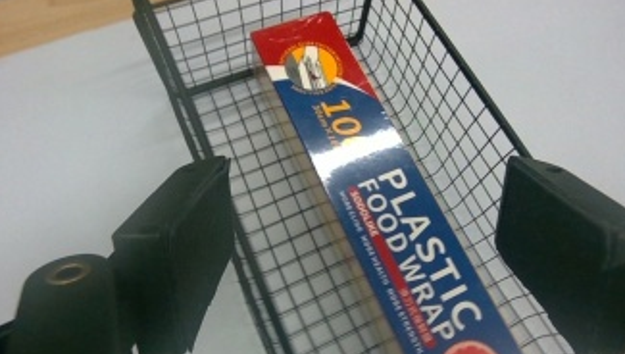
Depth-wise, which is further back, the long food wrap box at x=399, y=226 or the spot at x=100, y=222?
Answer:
the spot at x=100, y=222
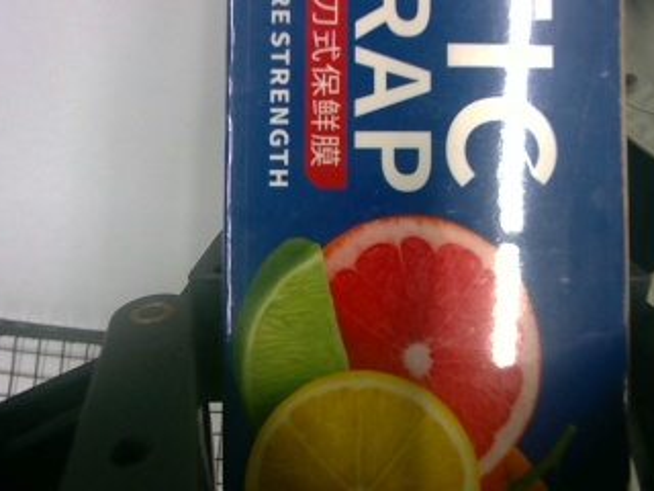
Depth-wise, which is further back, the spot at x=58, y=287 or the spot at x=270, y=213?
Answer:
the spot at x=58, y=287
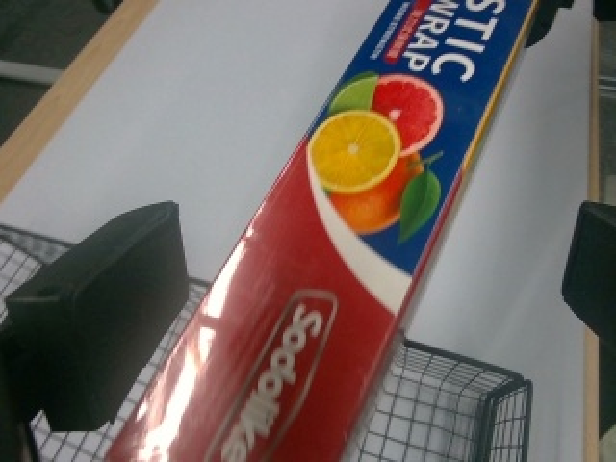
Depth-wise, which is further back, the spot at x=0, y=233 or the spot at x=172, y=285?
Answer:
the spot at x=0, y=233
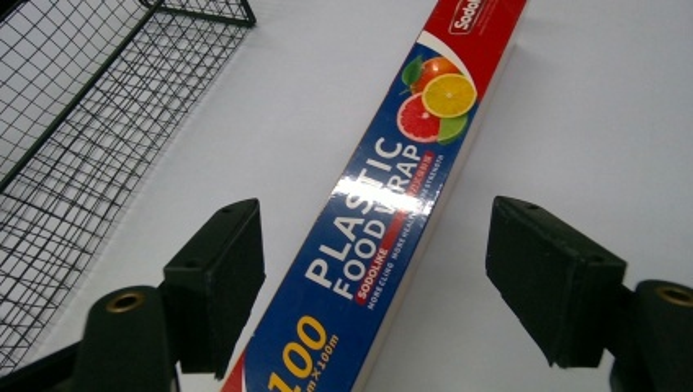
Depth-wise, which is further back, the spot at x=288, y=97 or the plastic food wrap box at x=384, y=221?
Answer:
the spot at x=288, y=97
